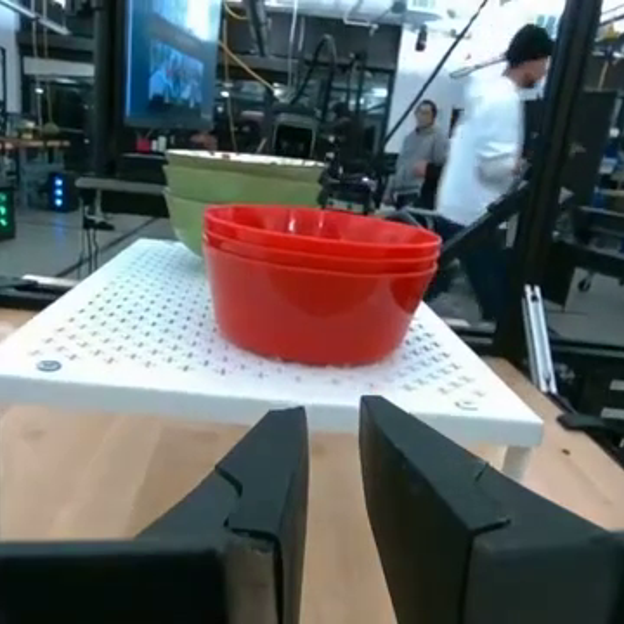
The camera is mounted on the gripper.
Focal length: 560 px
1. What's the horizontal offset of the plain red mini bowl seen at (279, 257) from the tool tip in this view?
0.8 cm to the left.
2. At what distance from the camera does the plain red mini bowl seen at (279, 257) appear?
Roughly 24.8 cm from the viewpoint.
